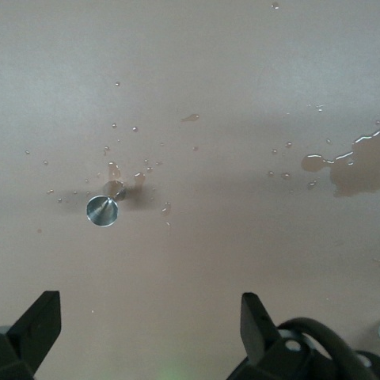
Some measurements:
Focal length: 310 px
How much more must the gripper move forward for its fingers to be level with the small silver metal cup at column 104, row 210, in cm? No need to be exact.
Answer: Approximately 30 cm.
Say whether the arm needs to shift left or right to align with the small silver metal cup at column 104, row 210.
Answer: Left.
